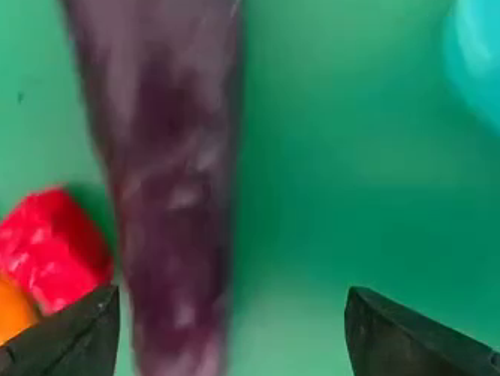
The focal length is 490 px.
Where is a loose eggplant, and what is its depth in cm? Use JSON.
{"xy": [157, 201], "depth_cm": 10.6}
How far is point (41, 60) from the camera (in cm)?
14.0
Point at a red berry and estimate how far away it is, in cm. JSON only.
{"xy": [53, 244], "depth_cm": 12.3}
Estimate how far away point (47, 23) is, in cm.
13.8
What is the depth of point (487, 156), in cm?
12.0
